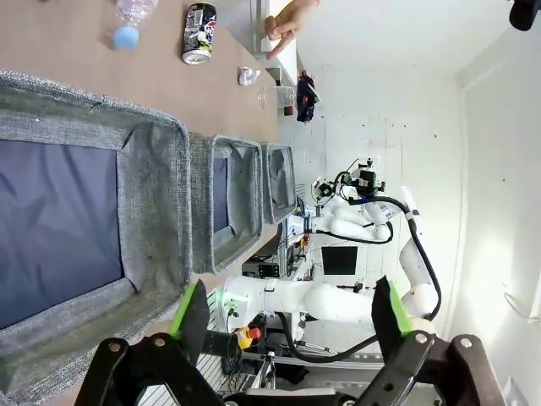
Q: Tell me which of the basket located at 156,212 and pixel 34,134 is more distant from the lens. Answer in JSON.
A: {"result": "basket located at 156,212"}
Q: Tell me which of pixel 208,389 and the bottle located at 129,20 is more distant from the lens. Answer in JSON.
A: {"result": "bottle located at 129,20"}
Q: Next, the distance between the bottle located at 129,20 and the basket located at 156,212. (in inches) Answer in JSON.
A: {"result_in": 9.7}
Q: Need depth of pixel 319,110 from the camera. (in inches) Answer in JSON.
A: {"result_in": 139.6}
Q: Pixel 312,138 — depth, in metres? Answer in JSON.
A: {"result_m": 3.629}
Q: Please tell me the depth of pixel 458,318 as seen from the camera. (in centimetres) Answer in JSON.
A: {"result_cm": 316.6}
